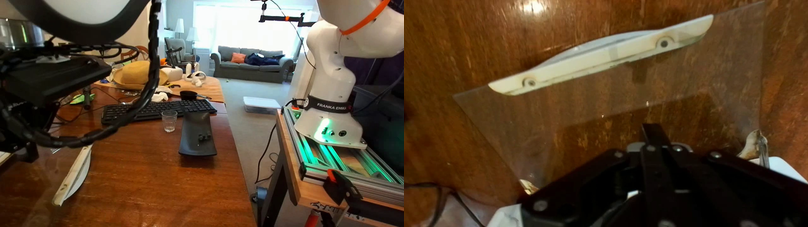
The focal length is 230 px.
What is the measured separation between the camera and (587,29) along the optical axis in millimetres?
215

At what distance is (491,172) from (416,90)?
0.133 meters

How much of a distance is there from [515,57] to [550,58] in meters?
0.036

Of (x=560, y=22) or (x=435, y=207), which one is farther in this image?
(x=435, y=207)

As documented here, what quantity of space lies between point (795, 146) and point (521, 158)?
1.105 feet

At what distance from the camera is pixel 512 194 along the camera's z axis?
0.340 m

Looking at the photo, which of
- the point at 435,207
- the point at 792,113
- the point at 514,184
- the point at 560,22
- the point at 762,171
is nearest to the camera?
the point at 762,171

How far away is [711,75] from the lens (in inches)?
9.15

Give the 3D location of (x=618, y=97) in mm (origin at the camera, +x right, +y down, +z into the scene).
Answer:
(12, -17, 249)

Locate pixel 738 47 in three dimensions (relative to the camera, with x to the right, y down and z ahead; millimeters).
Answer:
(123, -63, 217)

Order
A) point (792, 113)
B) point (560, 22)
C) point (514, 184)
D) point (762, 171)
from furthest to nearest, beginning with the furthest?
1. point (514, 184)
2. point (792, 113)
3. point (560, 22)
4. point (762, 171)

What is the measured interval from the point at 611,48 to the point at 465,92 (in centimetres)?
17.5

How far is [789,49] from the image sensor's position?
218mm

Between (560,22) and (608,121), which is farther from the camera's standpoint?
(608,121)

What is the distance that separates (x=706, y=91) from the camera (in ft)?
0.792

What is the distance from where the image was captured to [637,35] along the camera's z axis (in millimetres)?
213

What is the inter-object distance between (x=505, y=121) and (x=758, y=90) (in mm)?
279

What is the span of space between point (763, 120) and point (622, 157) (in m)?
0.219

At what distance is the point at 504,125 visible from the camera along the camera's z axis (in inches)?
10.81

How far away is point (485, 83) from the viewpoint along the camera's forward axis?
0.813ft

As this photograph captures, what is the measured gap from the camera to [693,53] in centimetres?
22.2

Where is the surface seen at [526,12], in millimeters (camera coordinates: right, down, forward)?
(-74, -92, 210)

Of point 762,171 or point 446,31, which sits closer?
point 762,171
